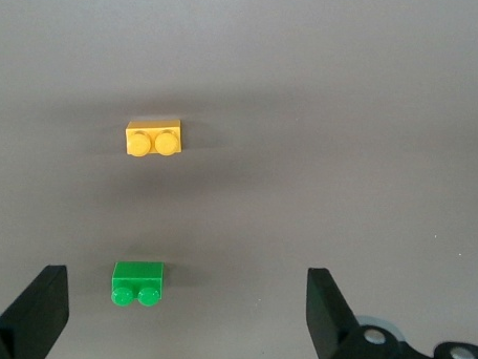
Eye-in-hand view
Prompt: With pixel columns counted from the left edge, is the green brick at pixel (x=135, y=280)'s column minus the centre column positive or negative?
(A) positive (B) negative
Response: (B)

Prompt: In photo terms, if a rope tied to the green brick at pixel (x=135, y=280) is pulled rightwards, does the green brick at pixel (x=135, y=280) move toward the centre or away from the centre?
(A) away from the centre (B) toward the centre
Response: (B)

